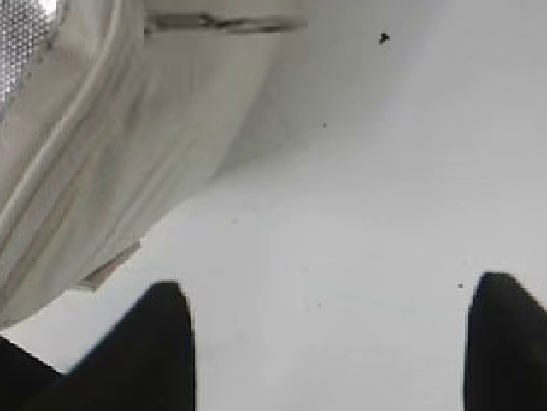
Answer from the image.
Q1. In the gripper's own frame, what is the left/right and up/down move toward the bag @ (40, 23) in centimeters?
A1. left: 5.6 cm and up: 3.1 cm

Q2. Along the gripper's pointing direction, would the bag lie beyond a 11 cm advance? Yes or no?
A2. no

